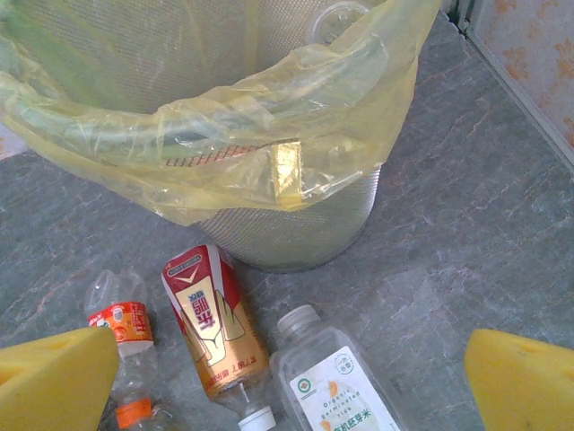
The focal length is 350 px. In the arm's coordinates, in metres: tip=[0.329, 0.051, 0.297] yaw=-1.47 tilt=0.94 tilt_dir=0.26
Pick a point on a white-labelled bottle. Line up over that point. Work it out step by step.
White-labelled bottle: pixel (329, 390)
Going straight down, the gripper lands at: (351, 375)
Error right in the image ≈ -0.019 m
Error up in the image ≈ -0.011 m
Image right, in the arm's axes = (cos(yaw), sin(yaw)) = (cos(-1.47), sin(-1.47)) = (0.101, -0.995)
Image up, in the arm's axes = (-sin(yaw), cos(yaw)) = (0.995, 0.101)
Move = error right × image right + error up × image up = -0.019 × (0.101, -0.995) + (-0.011) × (0.995, 0.101) = (-0.013, 0.018) m
Goal = tip + move = (0.329, 0.051) + (-0.013, 0.018) = (0.316, 0.069) m
Length of the move = √((-0.013)² + 0.018²) = 0.022 m
Lined up before moving (within 0.02 m)? 0.022 ≥ 0.02, so no
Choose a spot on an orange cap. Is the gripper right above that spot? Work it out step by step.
Orange cap: pixel (130, 413)
Going straight down, the gripper lands at: (351, 375)
Error right in the image ≈ -0.210 m
Error up in the image ≈ -0.031 m
Image right, in the arm's axes = (cos(yaw), sin(yaw)) = (cos(-1.47), sin(-1.47)) = (0.101, -0.995)
Image up, in the arm's axes = (-sin(yaw), cos(yaw)) = (0.995, 0.101)
Move = error right × image right + error up × image up = -0.210 × (0.101, -0.995) + (-0.031) × (0.995, 0.101) = (-0.052, 0.206) m
Goal = tip + move = (0.329, 0.051) + (-0.052, 0.206) = (0.277, 0.257) m
Length of the move = √((-0.052)² + 0.206²) = 0.212 m
Lined up (within 0.02 m)? 0.212 ≥ 0.02, so no
